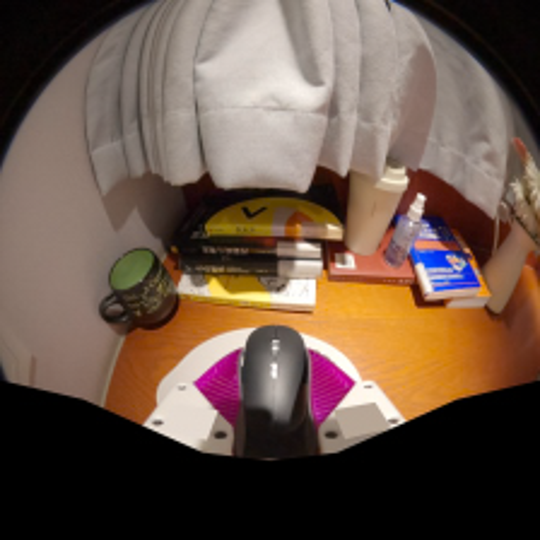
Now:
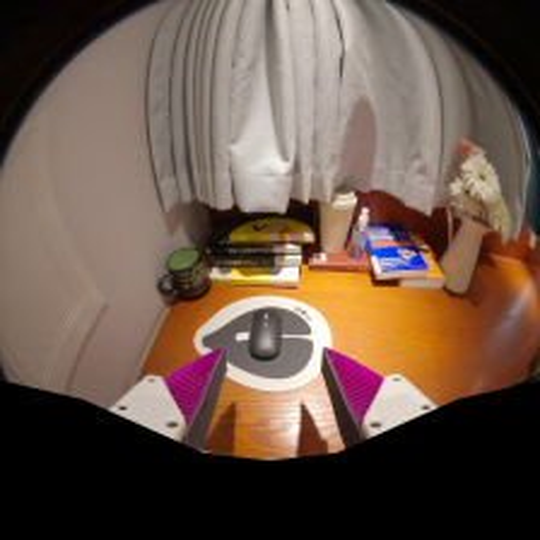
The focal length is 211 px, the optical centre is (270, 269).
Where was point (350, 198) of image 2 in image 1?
[401, 177]
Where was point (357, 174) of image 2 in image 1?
[408, 143]
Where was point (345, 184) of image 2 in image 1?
[391, 155]
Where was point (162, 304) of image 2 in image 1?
[113, 333]
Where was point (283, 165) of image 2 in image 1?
[309, 91]
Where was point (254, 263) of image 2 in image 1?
[244, 271]
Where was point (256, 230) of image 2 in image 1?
[248, 216]
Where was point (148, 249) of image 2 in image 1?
[78, 260]
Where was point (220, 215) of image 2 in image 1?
[198, 192]
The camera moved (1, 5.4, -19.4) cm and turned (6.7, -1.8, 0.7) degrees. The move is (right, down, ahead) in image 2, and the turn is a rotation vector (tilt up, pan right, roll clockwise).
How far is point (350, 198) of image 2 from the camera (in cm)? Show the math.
Match in image 1: (401, 177)
Lens distortion: too large to triangulate
Depth by eye ≈ 42.9 cm
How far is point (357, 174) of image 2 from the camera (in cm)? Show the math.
Match in image 1: (408, 143)
Lens distortion: too large to triangulate
Depth by eye ≈ 43.0 cm
